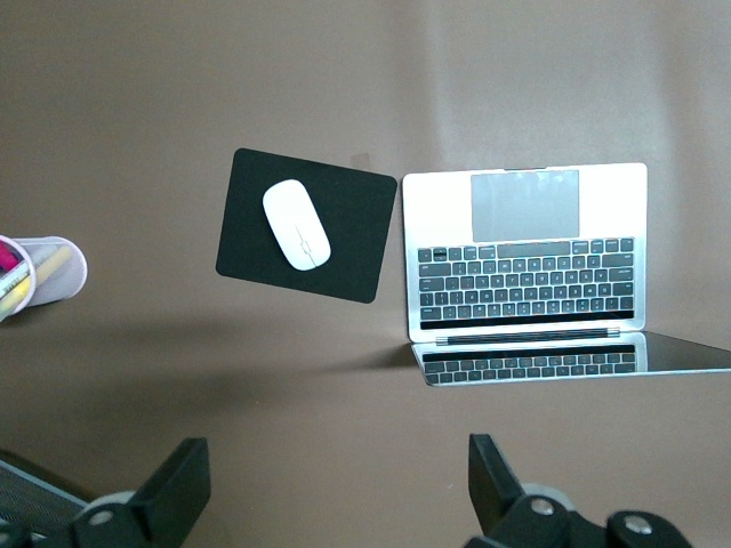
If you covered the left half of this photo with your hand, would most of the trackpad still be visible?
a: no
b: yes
b
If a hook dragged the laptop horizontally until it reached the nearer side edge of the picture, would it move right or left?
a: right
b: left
a
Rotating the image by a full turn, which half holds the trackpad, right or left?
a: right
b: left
a
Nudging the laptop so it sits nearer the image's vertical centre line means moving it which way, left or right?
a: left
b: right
a
